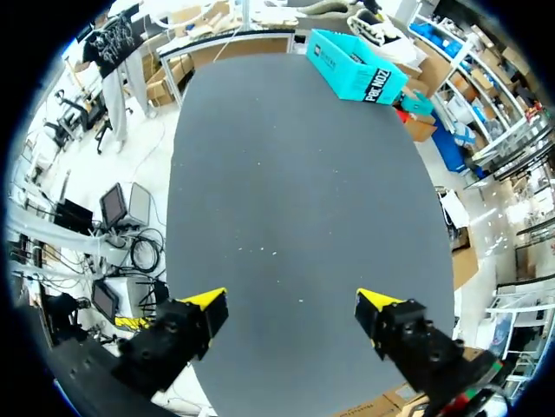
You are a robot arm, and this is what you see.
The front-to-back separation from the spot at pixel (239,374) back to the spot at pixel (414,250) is 10.2 cm.
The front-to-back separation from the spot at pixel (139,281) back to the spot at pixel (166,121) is 50.7 cm.
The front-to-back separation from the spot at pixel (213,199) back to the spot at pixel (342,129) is 8.0 cm.
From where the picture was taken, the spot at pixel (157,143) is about 115.8 cm away.
